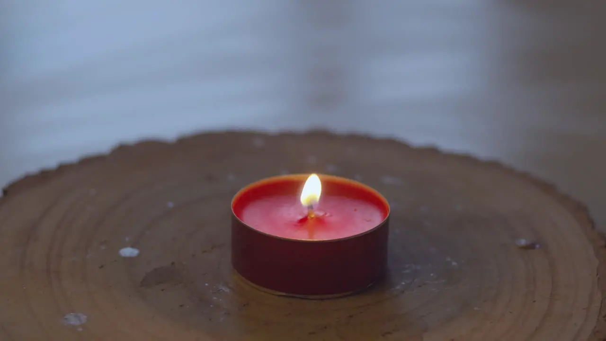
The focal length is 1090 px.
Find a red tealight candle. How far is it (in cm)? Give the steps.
Pixel: (309, 235)
Edge pixels: (231, 232), (387, 238)
Size in pixels = √((387 − 231)² + (238 − 232)²) = 156 px
True size ≈ 3.7 cm
Depth = focal length × true size ÷ size in pixels = 1090 × 3.7 ÷ 156 = 25.9 cm
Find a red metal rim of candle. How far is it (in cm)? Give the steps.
Pixel: (307, 254)
Edge pixels: (231, 253), (387, 250)
Size in pixels = √((387 − 231)² + (253 − 250)²) = 156 px
True size ≈ 3.7 cm
Depth = focal length × true size ÷ size in pixels = 1090 × 3.7 ÷ 156 = 25.9 cm
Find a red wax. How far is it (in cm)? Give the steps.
Pixel: (292, 218)
Edge pixels: (232, 205), (388, 210)
Size in pixels = √((388 − 232)² + (210 − 205)²) = 156 px
True size ≈ 4.0 cm
Depth = focal length × true size ÷ size in pixels = 1090 × 4.0 ÷ 156 = 27.9 cm
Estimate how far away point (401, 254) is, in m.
0.279
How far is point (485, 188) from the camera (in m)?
0.310
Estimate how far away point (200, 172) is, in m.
0.317
